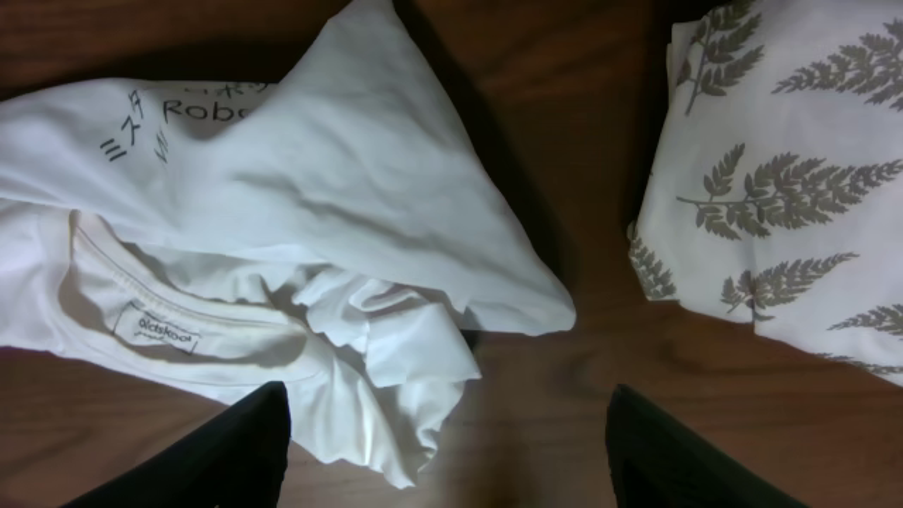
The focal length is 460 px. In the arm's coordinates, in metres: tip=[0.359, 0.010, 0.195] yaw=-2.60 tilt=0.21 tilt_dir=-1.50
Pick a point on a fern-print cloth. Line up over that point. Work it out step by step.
Fern-print cloth: at (790, 170)
Going straight down, the gripper lands at: (420, 241)
Gap right in the picture ≈ 0.187 m
Gap up in the picture ≈ 0.043 m
Picture right, in the arm's axes = (cos(yaw), sin(yaw)) = (cos(-2.60), sin(-2.60)) = (-0.857, -0.516)
Picture up, in the arm's axes = (-sin(yaw), cos(yaw)) = (0.516, -0.857)
Move = gap right * picture right + gap up * picture up = 0.187 * (-0.857, -0.516) + 0.043 * (0.516, -0.857) = (-0.138, -0.133) m
Target = tip + move = (0.359, 0.010) + (-0.138, -0.133) = (0.221, -0.123) m
Distance to move = sqrt((-0.138)^2 + (-0.133)^2) = 0.192 m
Lined up to begin with (within 0.02 m)? 0.192 >= 0.02, so no
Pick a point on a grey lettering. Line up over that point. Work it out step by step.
Grey lettering: at (171, 119)
Going straight down, the gripper lands at: (420, 241)
Gap right in the picture ≈ -0.129 m
Gap up in the picture ≈ 0.065 m
Picture right, in the arm's axes = (cos(yaw), sin(yaw)) = (cos(-2.60), sin(-2.60)) = (-0.857, -0.516)
Picture up, in the arm's axes = (-sin(yaw), cos(yaw)) = (0.516, -0.857)
Move = gap right * picture right + gap up * picture up = -0.129 * (-0.857, -0.516) + 0.065 * (0.516, -0.857) = (0.144, 0.011) m
Target = tip + move = (0.359, 0.010) + (0.144, 0.011) = (0.503, 0.021) m
Distance to move = sqrt(0.144^2 + 0.011^2) = 0.144 m
Lined up to begin with (within 0.02 m)? 0.144 >= 0.02, so no
